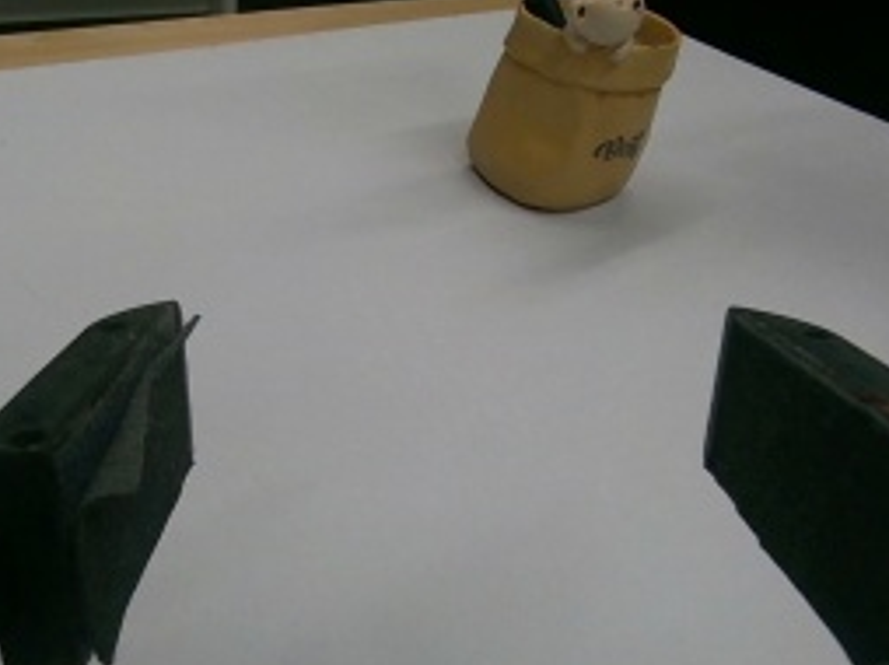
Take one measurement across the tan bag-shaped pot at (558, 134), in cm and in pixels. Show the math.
True size ≈ 7.5 cm
Edges: (495, 74), (649, 132)
Apparent size = √((649 - 495)² + (132 - 74)²) = 165 px
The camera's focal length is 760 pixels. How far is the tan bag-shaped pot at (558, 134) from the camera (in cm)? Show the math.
Depth = focal length × true size / apparent size = 760 × 7.5 / 165 = 34.5 cm
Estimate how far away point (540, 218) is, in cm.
34.9
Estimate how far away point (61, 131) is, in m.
0.35
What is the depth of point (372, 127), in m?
0.40
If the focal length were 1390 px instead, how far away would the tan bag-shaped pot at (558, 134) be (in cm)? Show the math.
Depth = focal length × true size / apparent size = 1390 × 7.5 / 165 = 63.2 cm
